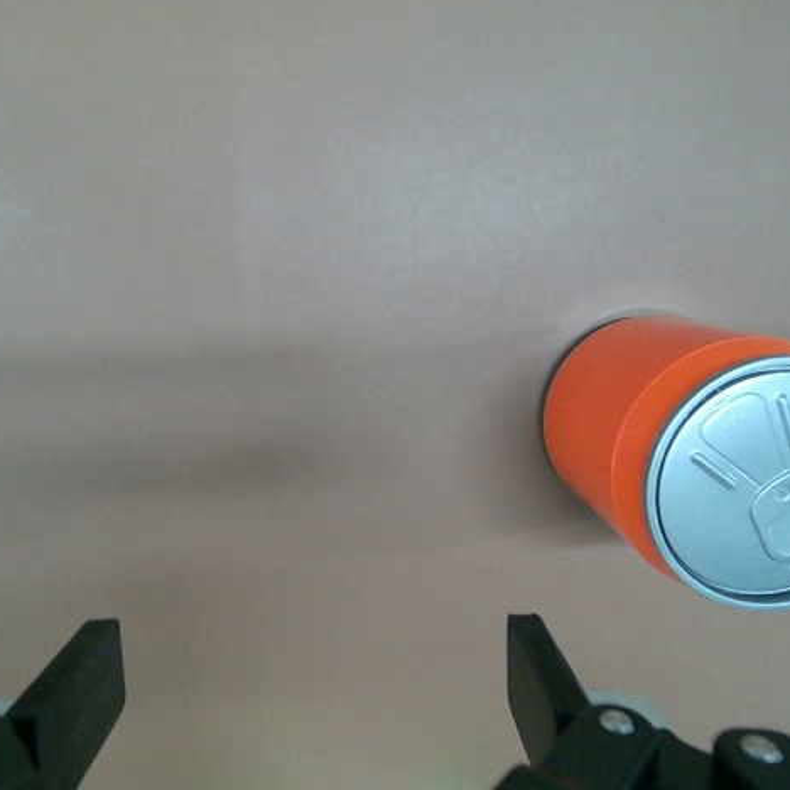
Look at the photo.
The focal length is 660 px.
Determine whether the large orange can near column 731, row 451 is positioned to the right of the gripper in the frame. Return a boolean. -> true
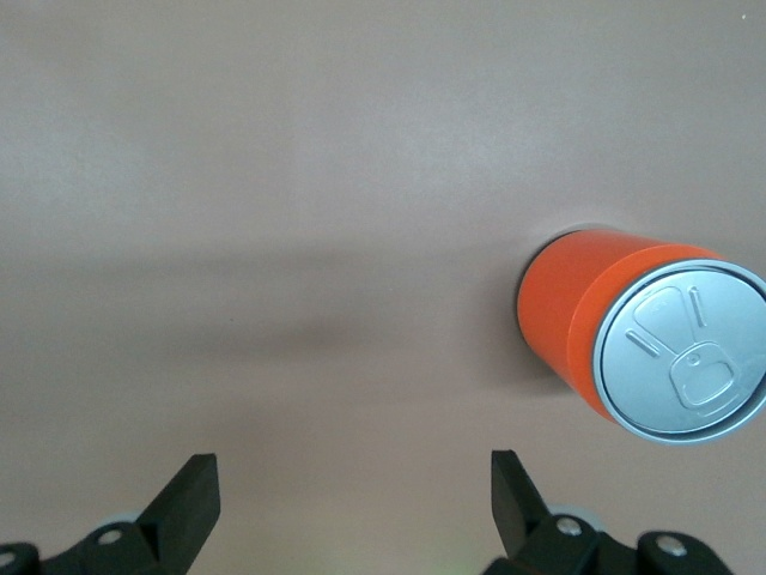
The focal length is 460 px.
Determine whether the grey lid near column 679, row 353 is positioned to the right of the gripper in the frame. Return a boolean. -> true
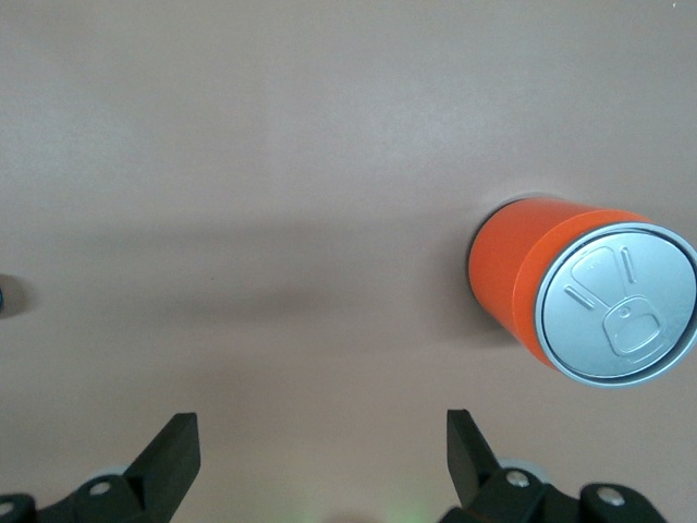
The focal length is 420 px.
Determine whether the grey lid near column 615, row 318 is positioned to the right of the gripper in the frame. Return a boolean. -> true
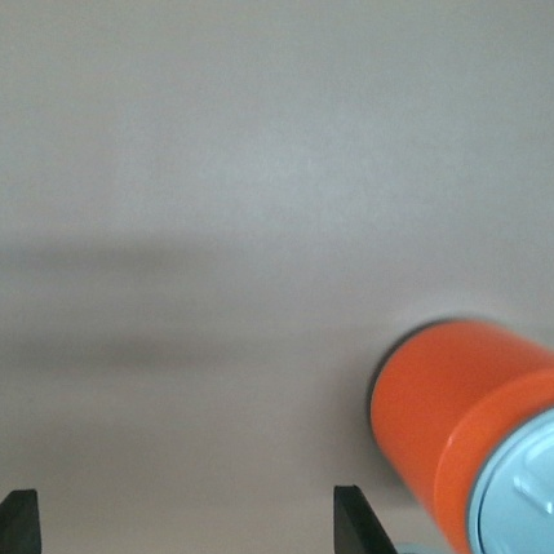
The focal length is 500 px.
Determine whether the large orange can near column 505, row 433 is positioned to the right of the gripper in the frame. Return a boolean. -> true
